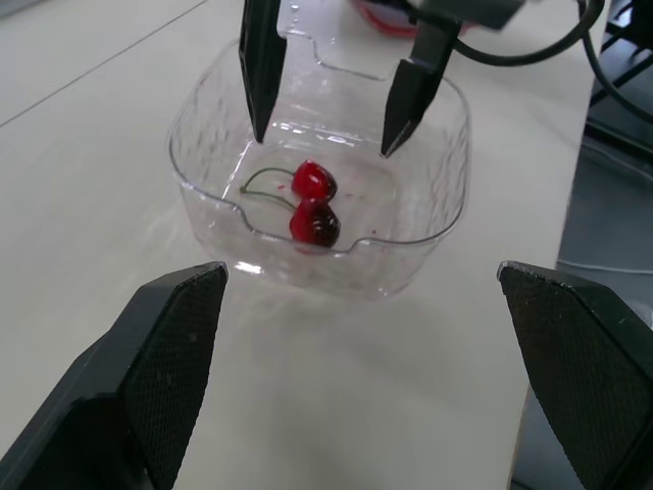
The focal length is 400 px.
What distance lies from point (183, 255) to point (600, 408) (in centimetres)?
22.0

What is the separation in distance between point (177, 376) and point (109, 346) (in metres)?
0.014

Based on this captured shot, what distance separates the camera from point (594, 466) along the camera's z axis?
0.066m

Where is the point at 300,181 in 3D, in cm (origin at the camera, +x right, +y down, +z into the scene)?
(-1.7, -4.1, 25.6)

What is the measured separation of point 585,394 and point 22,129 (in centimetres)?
35.4

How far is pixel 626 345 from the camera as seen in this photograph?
0.061 meters

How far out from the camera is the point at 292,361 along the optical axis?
214 millimetres

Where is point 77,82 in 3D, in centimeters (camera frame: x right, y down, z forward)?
(-20.0, -13.0, 31.7)

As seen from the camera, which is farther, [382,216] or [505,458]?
[382,216]

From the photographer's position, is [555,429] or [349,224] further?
[349,224]

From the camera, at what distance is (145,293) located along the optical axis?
0.240 feet

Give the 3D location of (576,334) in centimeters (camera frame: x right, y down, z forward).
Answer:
(4.4, 1.6, 7.1)

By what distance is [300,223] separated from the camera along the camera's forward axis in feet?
0.792

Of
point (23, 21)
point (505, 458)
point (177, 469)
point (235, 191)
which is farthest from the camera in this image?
point (23, 21)

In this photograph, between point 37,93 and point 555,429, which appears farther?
point 37,93

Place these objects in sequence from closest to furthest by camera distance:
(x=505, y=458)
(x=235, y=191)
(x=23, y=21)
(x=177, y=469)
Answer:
(x=177, y=469), (x=505, y=458), (x=235, y=191), (x=23, y=21)

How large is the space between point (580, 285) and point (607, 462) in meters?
0.030

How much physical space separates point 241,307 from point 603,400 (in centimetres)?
19.0

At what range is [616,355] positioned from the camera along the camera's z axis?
61mm

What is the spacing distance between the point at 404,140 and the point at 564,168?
197 mm

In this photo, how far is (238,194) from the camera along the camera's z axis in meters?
0.269

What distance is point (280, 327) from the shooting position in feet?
0.738

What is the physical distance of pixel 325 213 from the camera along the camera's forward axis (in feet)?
0.790
